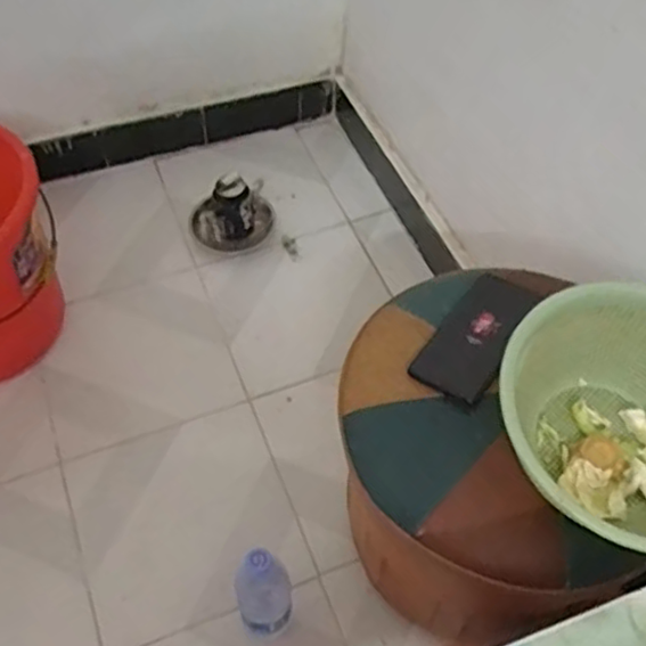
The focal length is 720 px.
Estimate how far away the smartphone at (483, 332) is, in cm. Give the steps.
Opposite edges: (505, 278), (440, 393)
Physical size parallel to the image plane ≈ 13.3 cm
Size in the image = √((505 - 440)² + (393 - 278)²) = 132 px
Depth = focal length · physical size / size in the image = 720 · 13.3 / 132 = 72.5 cm
